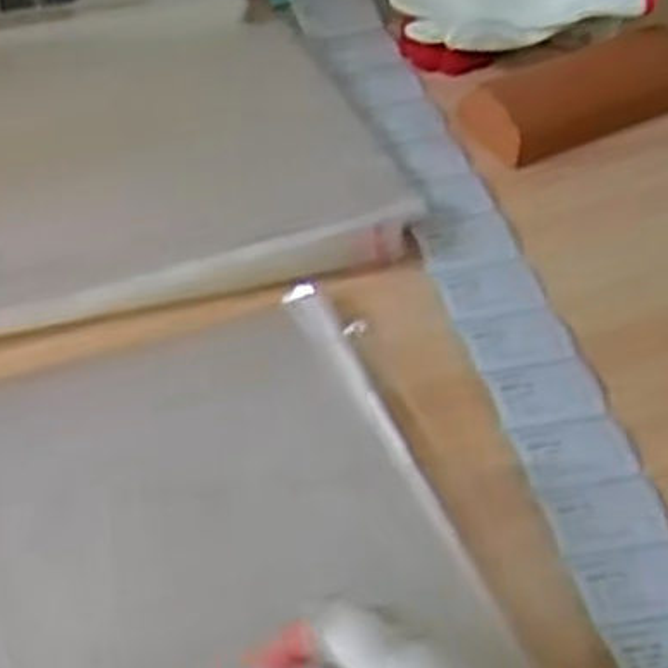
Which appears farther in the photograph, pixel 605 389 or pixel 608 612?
pixel 605 389

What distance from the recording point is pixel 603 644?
0.550 m

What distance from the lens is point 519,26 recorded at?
0.822 meters

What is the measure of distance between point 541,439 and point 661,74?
0.927 feet

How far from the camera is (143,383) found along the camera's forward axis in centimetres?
64.7

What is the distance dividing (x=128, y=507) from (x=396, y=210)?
0.795ft

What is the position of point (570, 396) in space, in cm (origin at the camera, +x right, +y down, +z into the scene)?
(12.6, 3.4, 66.2)

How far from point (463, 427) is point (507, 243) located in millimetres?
150

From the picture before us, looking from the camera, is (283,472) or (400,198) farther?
(400,198)

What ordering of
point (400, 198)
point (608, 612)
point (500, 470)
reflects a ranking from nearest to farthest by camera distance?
point (608, 612)
point (500, 470)
point (400, 198)

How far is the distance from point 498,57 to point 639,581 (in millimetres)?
404

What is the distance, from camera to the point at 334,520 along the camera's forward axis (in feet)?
1.942

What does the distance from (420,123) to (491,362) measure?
8.08 inches

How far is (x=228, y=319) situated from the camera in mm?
674

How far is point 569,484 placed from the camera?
2.019ft

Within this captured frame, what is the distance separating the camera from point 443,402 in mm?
651

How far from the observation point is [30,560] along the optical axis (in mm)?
566

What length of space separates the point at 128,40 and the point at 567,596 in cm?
48.2

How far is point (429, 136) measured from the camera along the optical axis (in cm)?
79.8

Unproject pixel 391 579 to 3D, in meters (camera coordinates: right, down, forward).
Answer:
(0.027, 0.115, 0.571)

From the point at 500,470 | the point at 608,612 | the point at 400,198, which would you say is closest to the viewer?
the point at 608,612

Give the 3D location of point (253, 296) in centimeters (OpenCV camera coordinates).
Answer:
(-4.5, -2.0, 68.1)
